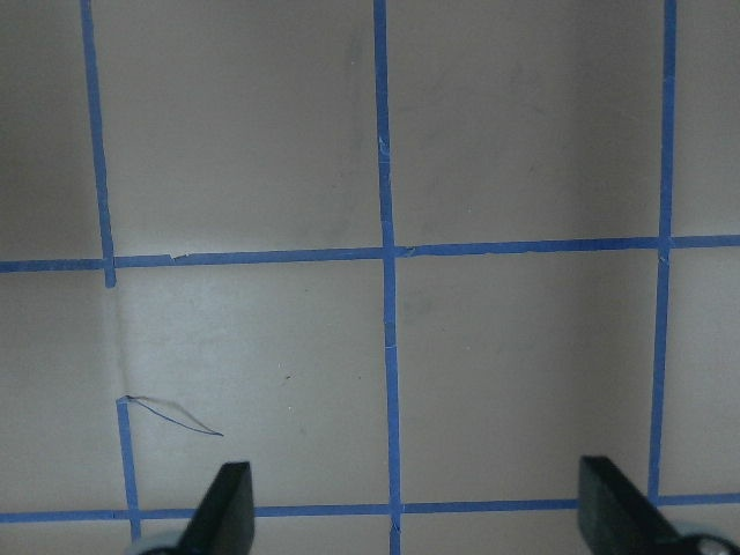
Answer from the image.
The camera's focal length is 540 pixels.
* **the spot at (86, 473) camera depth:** 50 cm
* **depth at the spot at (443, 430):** 49 cm
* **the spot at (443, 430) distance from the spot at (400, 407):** 5 cm
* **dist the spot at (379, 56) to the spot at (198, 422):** 36 cm
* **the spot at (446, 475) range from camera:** 50 cm
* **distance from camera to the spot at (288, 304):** 48 cm
